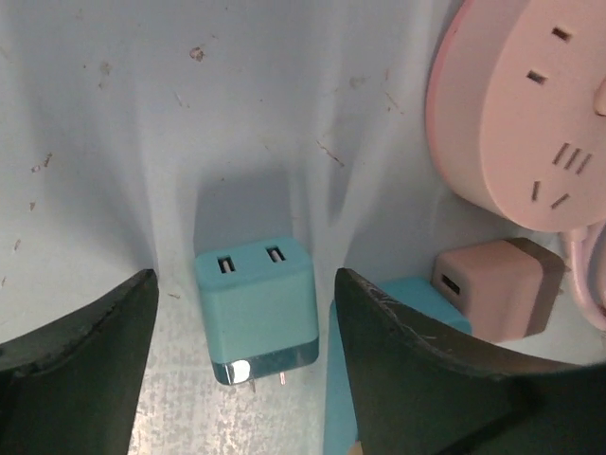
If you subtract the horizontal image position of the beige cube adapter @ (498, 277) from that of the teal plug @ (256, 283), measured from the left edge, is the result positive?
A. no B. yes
A
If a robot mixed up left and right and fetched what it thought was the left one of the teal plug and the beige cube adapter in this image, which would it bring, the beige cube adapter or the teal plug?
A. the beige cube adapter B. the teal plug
A
